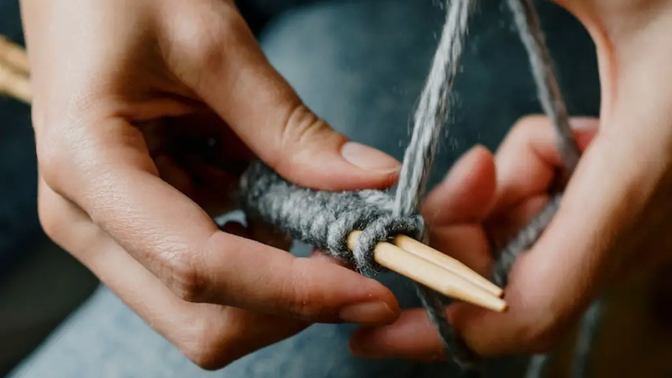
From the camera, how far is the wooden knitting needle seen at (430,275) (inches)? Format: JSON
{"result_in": 10.9}
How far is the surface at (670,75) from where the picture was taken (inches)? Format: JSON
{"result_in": 12.2}
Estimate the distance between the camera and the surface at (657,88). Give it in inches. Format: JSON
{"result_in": 12.3}
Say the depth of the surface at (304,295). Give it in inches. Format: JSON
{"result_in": 11.7}
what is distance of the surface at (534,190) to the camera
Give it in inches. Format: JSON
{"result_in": 15.3}
